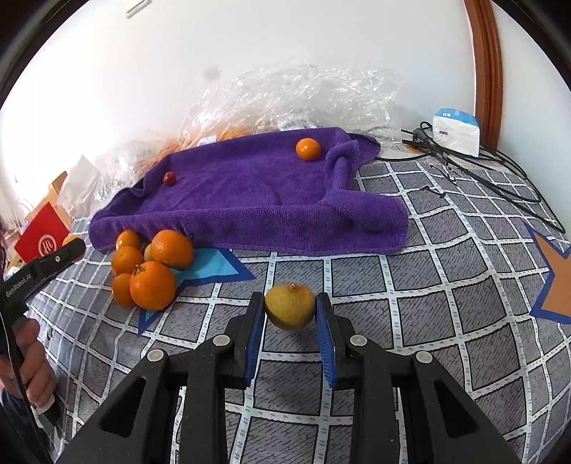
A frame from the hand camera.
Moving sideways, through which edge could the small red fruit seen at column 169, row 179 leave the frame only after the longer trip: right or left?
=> right
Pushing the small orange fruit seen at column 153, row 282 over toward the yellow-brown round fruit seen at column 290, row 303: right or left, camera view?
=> right
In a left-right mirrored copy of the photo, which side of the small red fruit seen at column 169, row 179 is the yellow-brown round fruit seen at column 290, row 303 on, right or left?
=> left
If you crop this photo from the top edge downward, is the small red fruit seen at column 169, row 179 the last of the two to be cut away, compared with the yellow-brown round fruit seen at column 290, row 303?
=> no
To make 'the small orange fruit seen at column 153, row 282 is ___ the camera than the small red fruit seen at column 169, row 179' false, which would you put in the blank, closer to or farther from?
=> farther from
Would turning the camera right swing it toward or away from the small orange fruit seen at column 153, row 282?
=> away from
